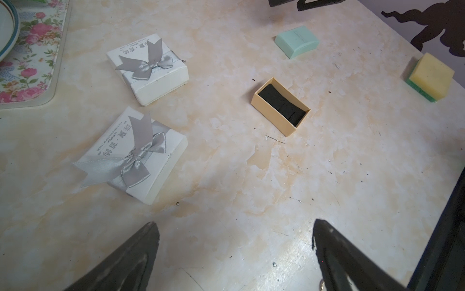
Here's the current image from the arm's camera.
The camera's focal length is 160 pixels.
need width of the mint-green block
I'd say 2 inches.

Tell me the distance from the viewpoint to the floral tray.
Around 10 inches.

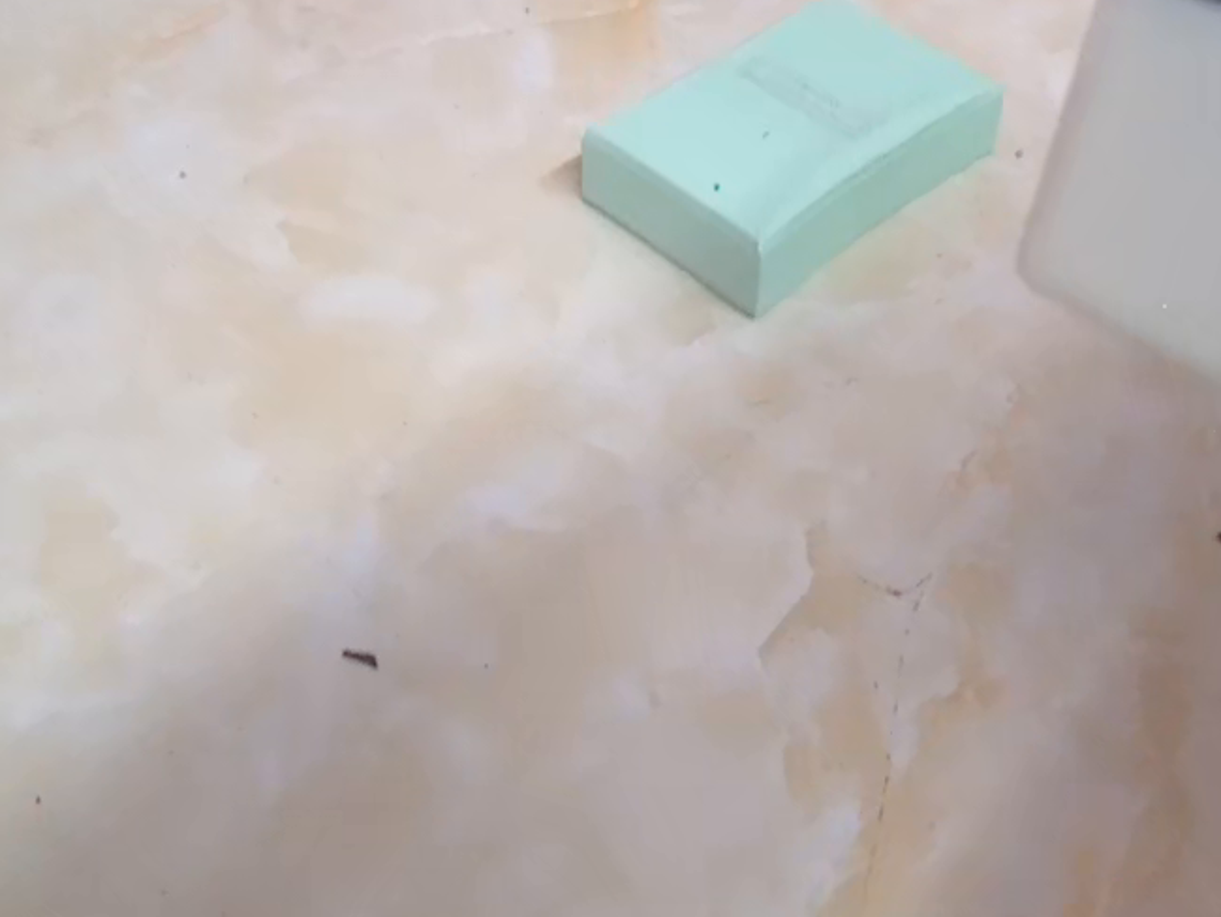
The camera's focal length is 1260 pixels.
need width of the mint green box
I'd say 2 inches.

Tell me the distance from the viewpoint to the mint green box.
Around 10 inches.

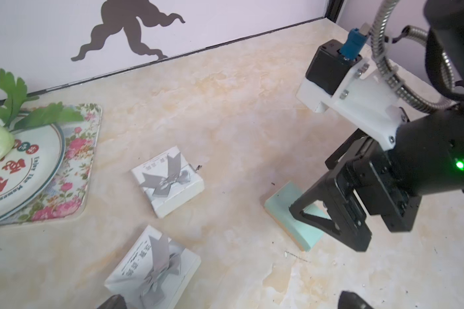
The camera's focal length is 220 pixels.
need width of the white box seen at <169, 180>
I'd say 3 inches.

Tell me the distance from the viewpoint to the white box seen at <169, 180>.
Around 12 inches.

